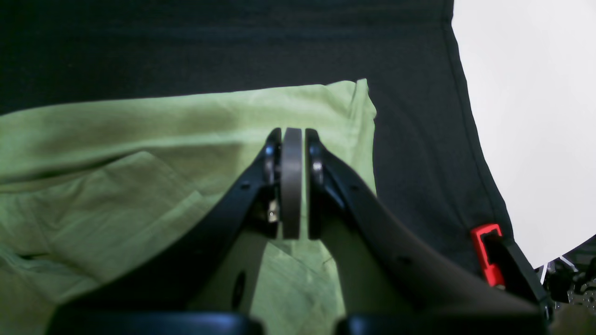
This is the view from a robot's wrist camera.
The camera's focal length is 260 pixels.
By my estimate, the red clamp at (x=484, y=253) is 9.3 inches from the camera.
The range from the camera to point (x=42, y=198) is 6.6 inches.
The distance between the lens and point (x=99, y=200) is 7.0 inches.
Out of point (x=534, y=73) and point (x=65, y=281), closest to the camera is point (x=65, y=281).
The distance from the camera to point (x=170, y=112) is 7.7 inches.
The picture puts point (x=12, y=67) at a depth of 7.0 inches.
